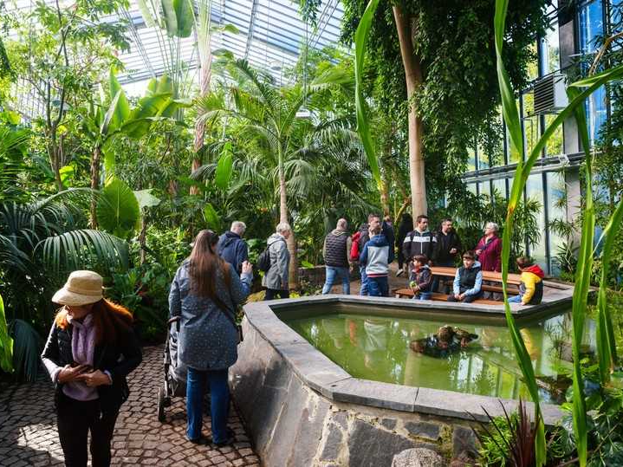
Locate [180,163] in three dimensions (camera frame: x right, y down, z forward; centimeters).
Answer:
(-315, -169, 1301)

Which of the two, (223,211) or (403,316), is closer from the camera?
(403,316)

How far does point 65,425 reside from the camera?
107 inches

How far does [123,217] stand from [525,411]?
5939 mm

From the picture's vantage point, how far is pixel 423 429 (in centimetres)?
259

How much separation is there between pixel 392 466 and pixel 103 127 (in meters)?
6.27

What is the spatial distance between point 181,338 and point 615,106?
7588 mm

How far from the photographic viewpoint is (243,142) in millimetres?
13361

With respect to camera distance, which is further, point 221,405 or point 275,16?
point 275,16

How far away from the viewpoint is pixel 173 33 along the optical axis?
38.1ft

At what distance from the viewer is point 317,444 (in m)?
2.80

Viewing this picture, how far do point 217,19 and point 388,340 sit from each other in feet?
68.9

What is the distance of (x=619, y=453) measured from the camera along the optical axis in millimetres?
2071

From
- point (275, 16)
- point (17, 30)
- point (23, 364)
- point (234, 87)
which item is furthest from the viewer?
point (275, 16)

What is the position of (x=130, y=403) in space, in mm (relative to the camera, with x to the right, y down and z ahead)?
(-1485, 1392, 4419)

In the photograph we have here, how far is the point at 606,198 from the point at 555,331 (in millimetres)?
4512

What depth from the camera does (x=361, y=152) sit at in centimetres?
1144

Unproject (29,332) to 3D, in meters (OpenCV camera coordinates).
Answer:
(-2.63, 0.92, 4.99)

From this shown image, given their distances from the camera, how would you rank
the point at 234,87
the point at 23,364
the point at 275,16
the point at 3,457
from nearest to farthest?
1. the point at 3,457
2. the point at 23,364
3. the point at 234,87
4. the point at 275,16

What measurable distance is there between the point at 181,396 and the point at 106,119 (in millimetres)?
4698

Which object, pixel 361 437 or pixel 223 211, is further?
pixel 223 211

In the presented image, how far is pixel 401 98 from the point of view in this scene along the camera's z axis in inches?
432

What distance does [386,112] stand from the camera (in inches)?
455
